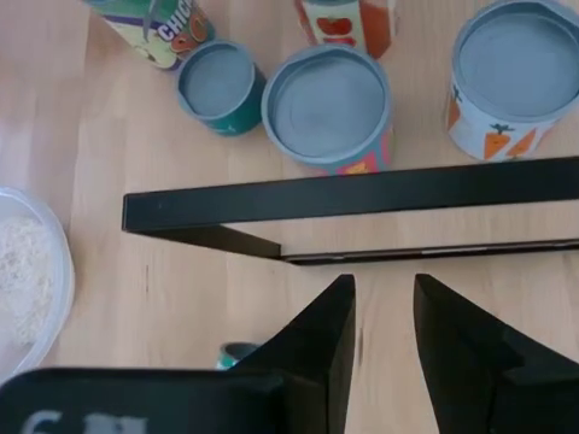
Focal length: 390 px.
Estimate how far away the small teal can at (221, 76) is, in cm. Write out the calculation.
Physical size ~ 6.8 cm
Endpoints: (215, 131), (225, 41)
Size in the image = sqrt((225 - 215)**2 + (131 - 41)**2) = 91 px
Depth = focal length * physical size / size in the image = 390 * 6.8 / 91 = 29.1 cm
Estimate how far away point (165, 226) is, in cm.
10.9
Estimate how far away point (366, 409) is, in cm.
26.0
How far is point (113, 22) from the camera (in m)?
0.27
